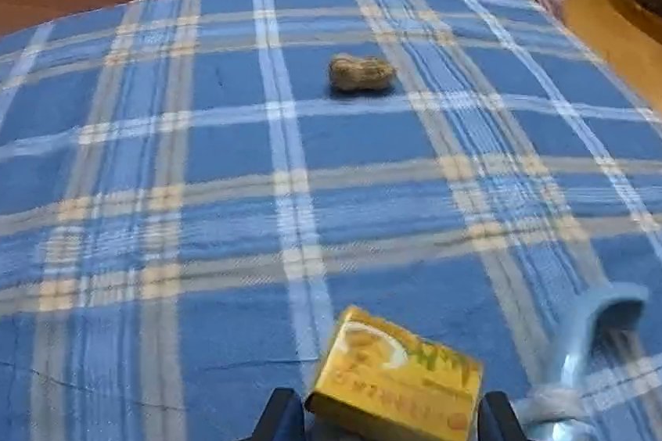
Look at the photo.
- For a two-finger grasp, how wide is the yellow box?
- 39mm.
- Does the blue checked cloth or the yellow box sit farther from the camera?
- The blue checked cloth.
